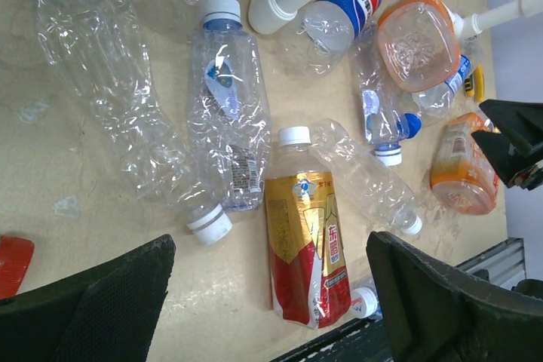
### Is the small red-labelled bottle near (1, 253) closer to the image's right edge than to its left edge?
no

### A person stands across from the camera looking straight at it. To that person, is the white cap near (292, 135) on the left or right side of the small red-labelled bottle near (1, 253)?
left

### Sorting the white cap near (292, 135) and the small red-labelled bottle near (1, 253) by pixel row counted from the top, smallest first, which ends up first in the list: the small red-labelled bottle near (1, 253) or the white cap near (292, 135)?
the white cap

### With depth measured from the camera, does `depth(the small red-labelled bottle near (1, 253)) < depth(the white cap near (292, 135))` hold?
yes

